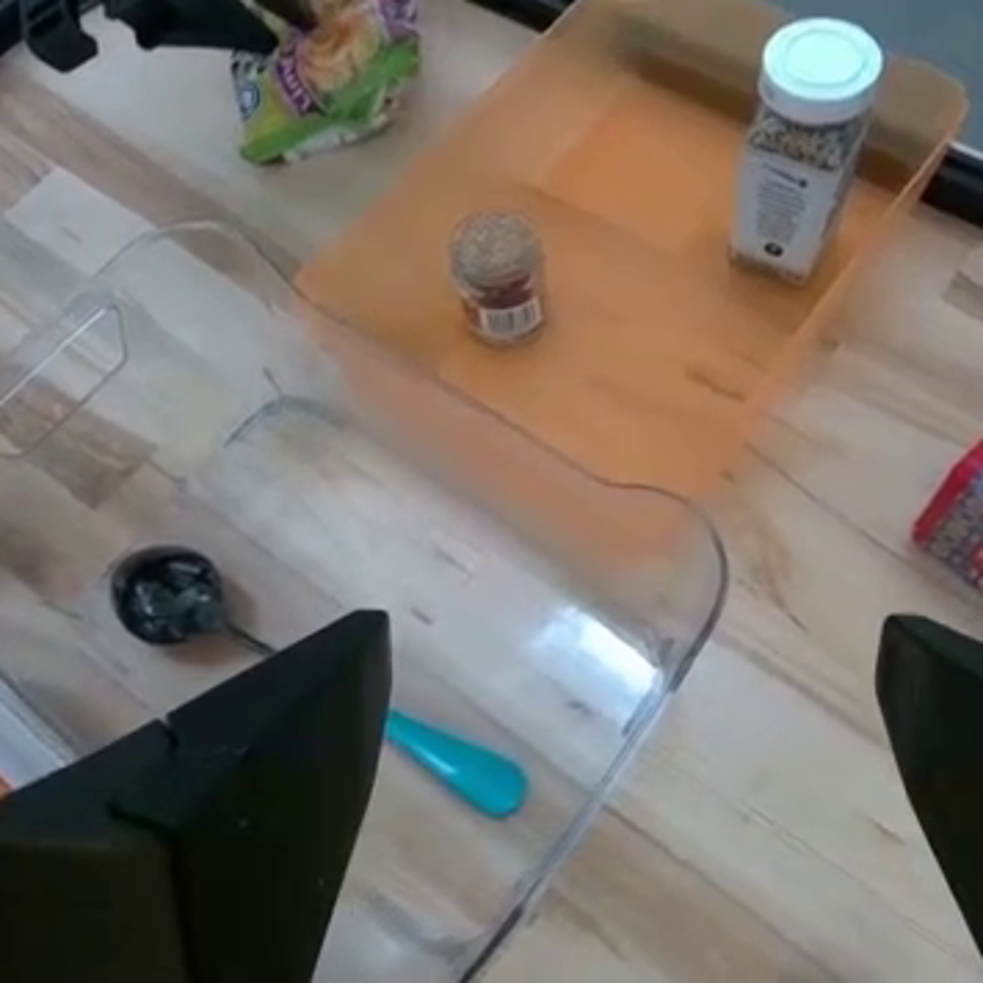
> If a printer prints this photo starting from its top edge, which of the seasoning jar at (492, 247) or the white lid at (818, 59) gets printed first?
the white lid
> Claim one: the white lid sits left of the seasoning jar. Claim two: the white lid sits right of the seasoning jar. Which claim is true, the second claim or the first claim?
the second claim
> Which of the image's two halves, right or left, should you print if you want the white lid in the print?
right
